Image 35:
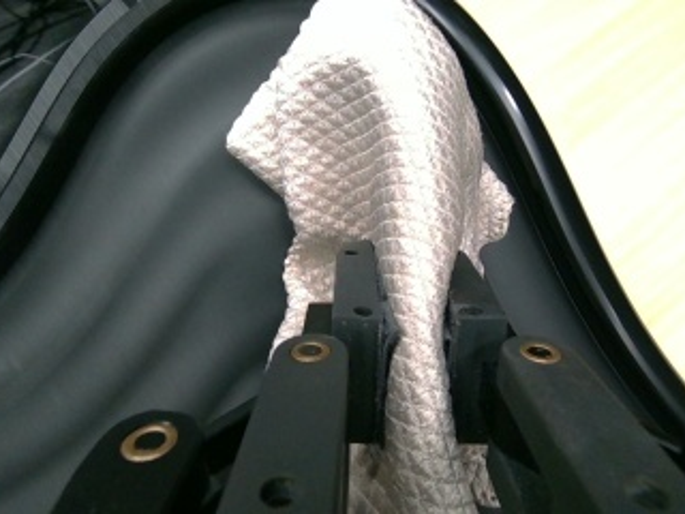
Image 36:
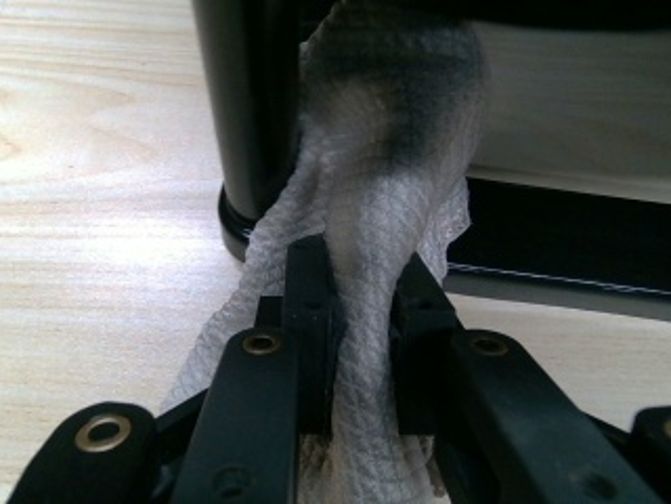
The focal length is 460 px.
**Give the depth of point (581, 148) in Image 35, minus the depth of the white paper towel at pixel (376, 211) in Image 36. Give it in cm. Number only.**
24.0

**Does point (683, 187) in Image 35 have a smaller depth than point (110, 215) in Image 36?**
no

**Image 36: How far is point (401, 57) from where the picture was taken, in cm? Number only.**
9.0

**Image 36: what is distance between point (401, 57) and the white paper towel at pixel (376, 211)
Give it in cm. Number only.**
3.1

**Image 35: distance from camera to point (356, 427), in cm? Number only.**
8.3

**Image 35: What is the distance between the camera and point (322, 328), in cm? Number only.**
8.6

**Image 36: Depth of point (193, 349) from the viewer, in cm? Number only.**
9.7

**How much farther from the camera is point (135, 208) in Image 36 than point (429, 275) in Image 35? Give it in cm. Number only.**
3.7

